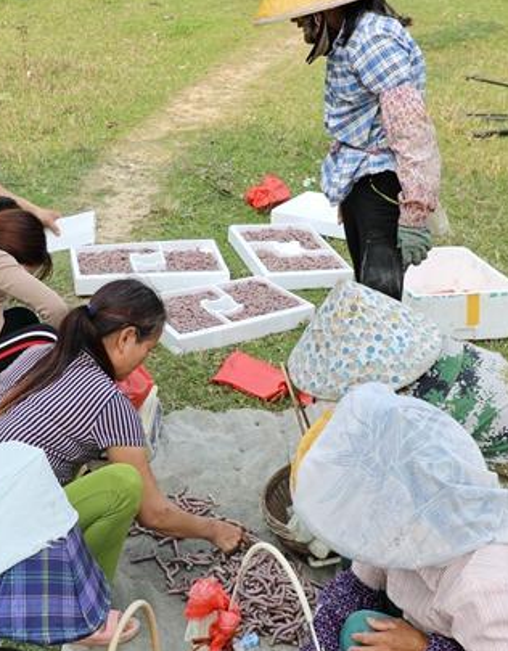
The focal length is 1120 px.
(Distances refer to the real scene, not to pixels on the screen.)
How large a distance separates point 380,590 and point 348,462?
679 millimetres

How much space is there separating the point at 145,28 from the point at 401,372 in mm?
9880

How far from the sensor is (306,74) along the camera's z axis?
35.7 feet

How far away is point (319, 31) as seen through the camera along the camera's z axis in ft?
15.5

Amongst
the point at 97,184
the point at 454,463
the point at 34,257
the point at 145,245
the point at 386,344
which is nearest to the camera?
the point at 454,463

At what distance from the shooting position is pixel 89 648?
3.60m

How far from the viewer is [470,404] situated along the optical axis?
3650 millimetres

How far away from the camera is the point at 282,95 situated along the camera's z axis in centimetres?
1017

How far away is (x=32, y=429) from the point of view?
3.54m

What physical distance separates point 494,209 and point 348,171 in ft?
9.45

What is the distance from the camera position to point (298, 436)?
16.2 feet

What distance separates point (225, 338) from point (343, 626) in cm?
265

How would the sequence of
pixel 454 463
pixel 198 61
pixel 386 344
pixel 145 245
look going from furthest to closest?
pixel 198 61, pixel 145 245, pixel 386 344, pixel 454 463

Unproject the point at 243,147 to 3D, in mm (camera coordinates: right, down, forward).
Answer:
(-83, -1362, 8671)

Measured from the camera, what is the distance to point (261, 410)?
513cm

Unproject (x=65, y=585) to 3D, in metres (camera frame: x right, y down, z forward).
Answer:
(-0.42, 0.58, 2.47)

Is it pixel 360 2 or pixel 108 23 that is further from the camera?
pixel 108 23

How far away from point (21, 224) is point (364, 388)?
2114 mm

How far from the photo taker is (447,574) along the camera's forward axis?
113 inches

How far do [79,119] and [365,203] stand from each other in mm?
5007

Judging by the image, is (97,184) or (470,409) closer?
(470,409)

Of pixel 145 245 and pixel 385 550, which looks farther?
pixel 145 245

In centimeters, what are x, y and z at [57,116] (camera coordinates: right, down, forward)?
(-166, -176, 945)
